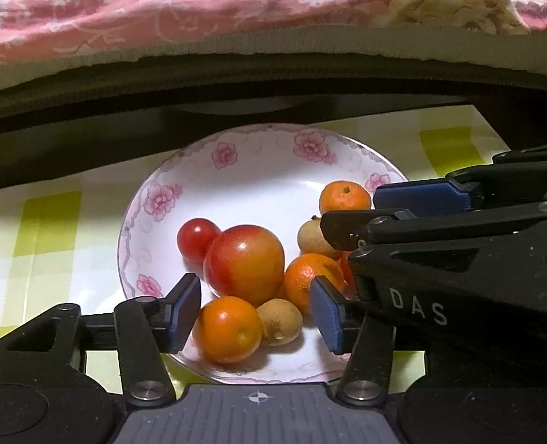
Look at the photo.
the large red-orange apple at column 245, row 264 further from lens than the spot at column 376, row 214 yes
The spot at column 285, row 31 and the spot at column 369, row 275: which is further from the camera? spot at column 285, row 31
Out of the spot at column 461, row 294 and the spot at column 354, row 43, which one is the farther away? spot at column 354, row 43
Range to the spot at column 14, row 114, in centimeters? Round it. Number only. 23
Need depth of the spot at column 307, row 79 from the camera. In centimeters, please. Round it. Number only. 26
